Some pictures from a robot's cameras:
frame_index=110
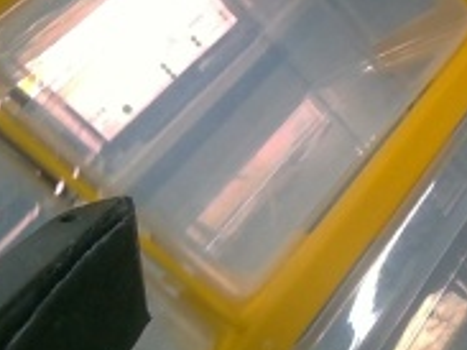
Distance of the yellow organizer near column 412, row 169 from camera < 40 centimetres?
yes

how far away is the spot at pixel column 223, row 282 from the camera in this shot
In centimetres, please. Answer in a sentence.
From the viewpoint of this photo, the spot at pixel column 223, row 282 is 13.8 centimetres away.

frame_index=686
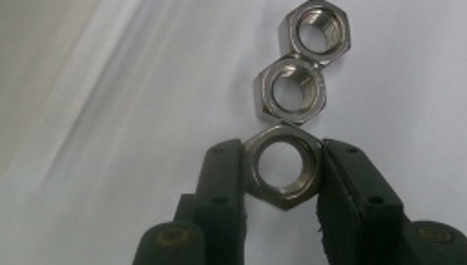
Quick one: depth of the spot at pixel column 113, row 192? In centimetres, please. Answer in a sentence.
The distance from the camera to the spot at pixel column 113, row 192 is 12.5 centimetres.

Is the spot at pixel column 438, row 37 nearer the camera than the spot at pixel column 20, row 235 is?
no

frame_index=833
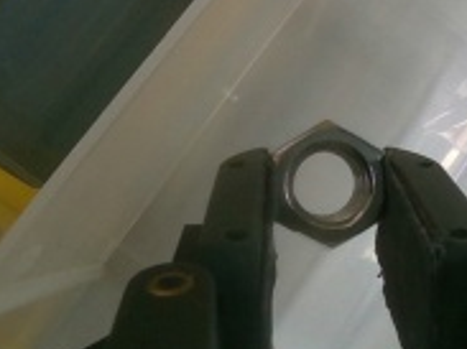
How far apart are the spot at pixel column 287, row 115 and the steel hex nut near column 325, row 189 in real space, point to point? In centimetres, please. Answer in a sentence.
The estimated distance from the steel hex nut near column 325, row 189 to the spot at pixel column 287, row 115 is 2.7 centimetres.

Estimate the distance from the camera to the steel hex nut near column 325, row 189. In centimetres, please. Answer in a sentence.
The scene depth at the steel hex nut near column 325, row 189 is 17.6 centimetres.

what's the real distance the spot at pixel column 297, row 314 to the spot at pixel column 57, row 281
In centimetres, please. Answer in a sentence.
Going straight from the spot at pixel column 297, row 314 to the spot at pixel column 57, row 281 covers 7.0 centimetres.

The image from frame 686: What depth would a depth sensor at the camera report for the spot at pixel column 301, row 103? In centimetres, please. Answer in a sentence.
From the lens, the spot at pixel column 301, row 103 is about 13.5 centimetres away.

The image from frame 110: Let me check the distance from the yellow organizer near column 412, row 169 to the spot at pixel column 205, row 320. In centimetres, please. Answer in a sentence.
Taking depth into account, the yellow organizer near column 412, row 169 and the spot at pixel column 205, row 320 are 6.8 centimetres apart.

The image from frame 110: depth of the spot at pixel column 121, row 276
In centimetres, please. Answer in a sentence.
The spot at pixel column 121, row 276 has a depth from the camera of 8.9 centimetres.

